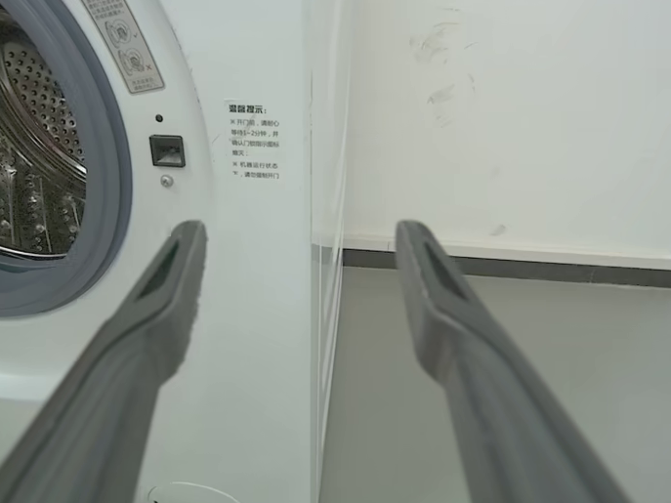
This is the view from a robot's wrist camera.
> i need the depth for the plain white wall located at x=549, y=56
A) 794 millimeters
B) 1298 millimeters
A) 794 millimeters
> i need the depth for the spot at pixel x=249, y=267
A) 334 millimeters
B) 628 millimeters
A) 334 millimeters
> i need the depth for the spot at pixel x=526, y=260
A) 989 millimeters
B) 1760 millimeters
A) 989 millimeters
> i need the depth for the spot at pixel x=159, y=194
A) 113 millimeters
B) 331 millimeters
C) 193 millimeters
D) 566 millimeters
B) 331 millimeters
